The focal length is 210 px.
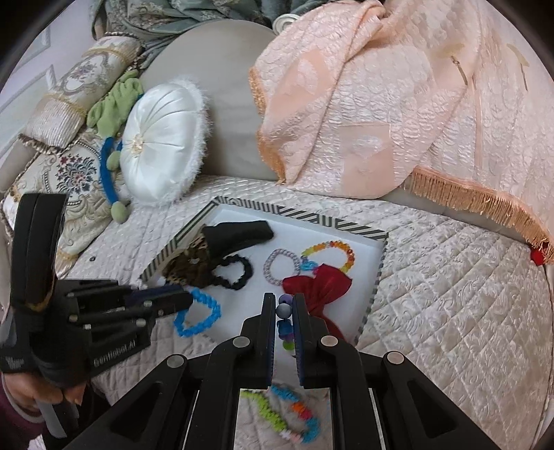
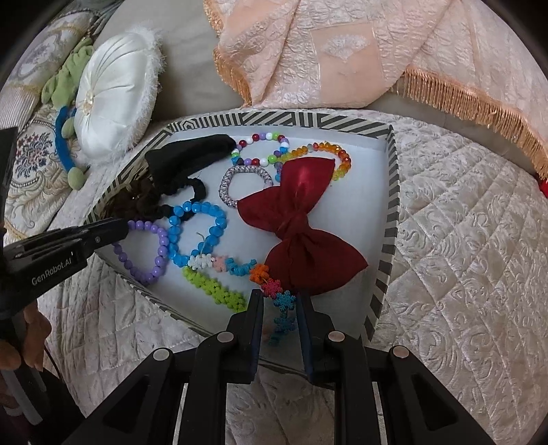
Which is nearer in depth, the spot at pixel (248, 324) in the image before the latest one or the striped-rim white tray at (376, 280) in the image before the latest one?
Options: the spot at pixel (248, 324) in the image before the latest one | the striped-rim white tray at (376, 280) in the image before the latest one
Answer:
the spot at pixel (248, 324) in the image before the latest one
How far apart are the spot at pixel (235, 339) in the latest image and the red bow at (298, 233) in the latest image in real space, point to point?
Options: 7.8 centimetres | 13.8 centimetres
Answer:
7.8 centimetres
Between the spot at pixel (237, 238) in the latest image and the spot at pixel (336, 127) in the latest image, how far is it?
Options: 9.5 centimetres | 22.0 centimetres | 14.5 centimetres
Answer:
14.5 centimetres
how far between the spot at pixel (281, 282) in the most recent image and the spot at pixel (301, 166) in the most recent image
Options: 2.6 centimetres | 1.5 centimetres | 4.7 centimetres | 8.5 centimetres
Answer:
8.5 centimetres
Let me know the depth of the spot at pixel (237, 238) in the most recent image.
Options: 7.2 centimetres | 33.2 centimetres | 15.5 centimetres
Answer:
15.5 centimetres
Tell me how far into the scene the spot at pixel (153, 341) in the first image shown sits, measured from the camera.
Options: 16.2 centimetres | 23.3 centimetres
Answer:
23.3 centimetres
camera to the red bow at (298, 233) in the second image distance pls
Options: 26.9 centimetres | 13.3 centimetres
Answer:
13.3 centimetres
